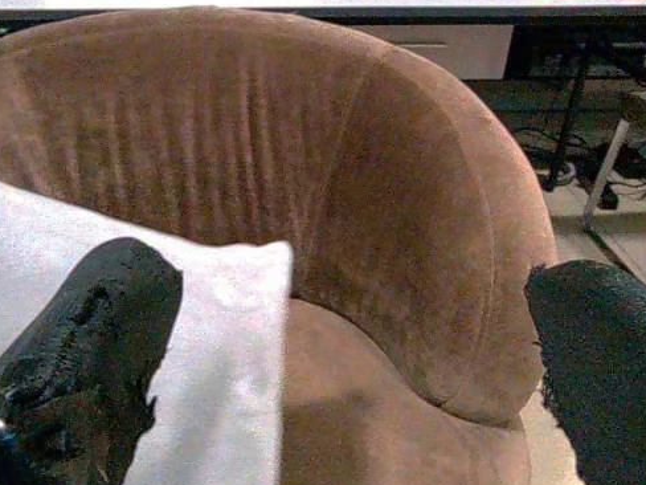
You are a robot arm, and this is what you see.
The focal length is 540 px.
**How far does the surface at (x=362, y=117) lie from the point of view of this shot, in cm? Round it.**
65

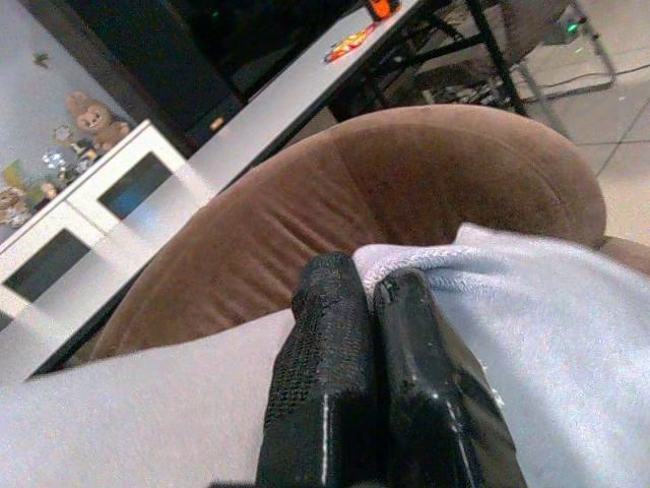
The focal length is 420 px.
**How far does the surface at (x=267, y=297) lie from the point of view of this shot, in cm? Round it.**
67

